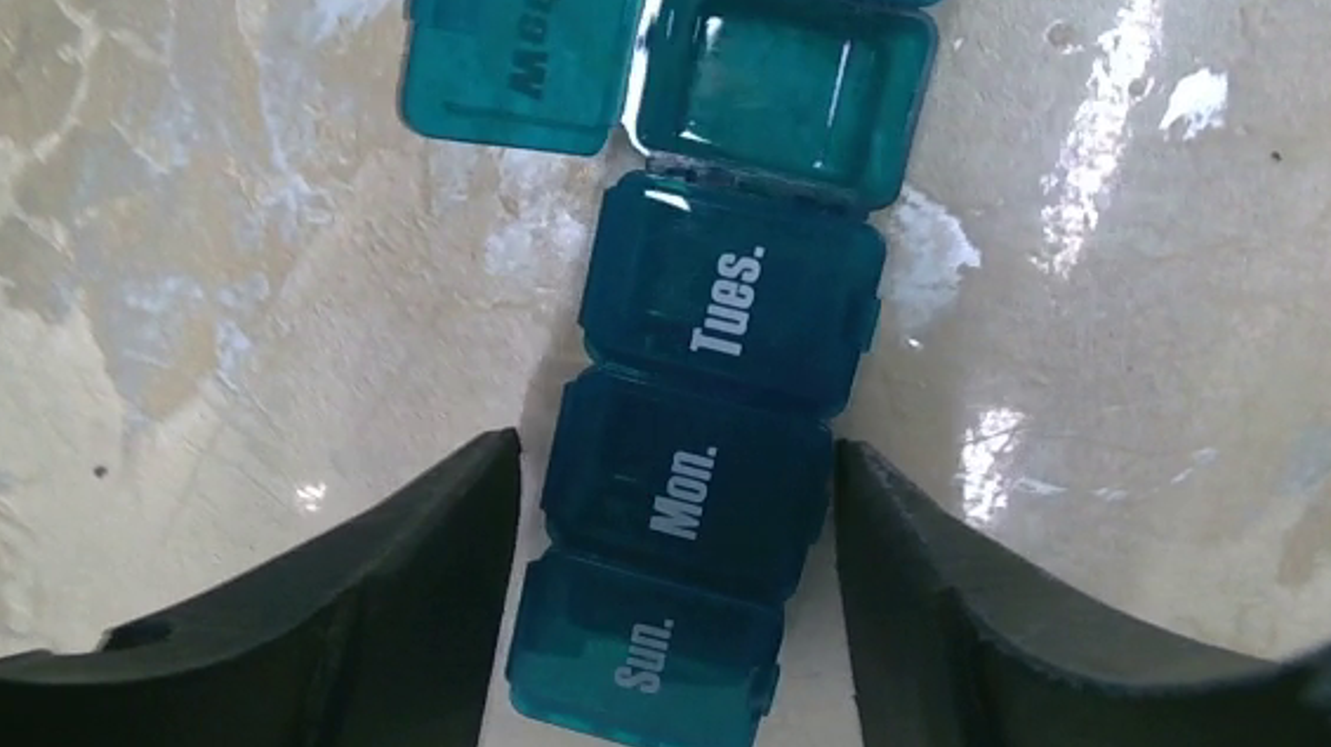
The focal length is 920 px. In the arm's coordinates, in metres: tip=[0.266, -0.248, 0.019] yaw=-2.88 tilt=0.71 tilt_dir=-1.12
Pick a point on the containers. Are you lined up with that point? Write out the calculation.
Containers: pixel (759, 111)
Spot straight below the gripper: (675, 458)
Offset right in the picture ≈ 0.014 m
Offset up in the picture ≈ 0.053 m
Picture right, in the arm's axes = (cos(yaw), sin(yaw)) = (cos(-2.88), sin(-2.88)) = (-0.966, -0.259)
Picture up, in the arm's axes = (-sin(yaw), cos(yaw)) = (0.259, -0.966)
Move = offset right × picture right + offset up × picture up = 0.014 × (-0.966, -0.259) + 0.053 × (0.259, -0.966) = (0.000, -0.055) m
Goal = tip + move = (0.266, -0.248) + (0.000, -0.055) = (0.266, -0.303) m
Length of the move = √(0.000² + (-0.055)²) = 0.055 m
Lined up (within 0.02 m)? 0.055 ≥ 0.02, so no
